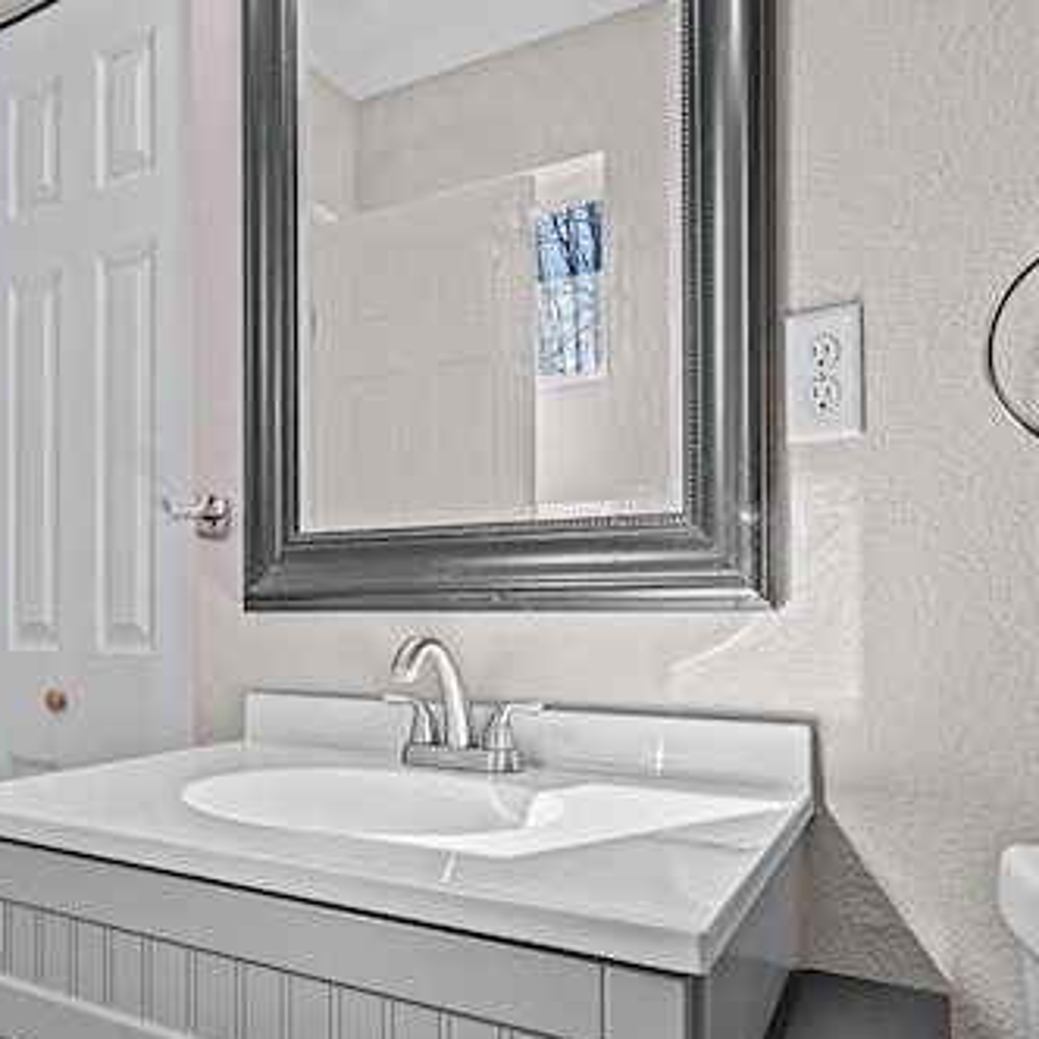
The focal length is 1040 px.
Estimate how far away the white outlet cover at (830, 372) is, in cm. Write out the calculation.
Edge pixels: (823, 306), (825, 441)
True size: about 12.9 cm
Size in pixels = sqrt((825 - 823)^2 + (441 - 306)^2) = 135 px
Distance = focal length * true size / size in pixels = 1040 * 12.9 / 135 = 99.4 cm
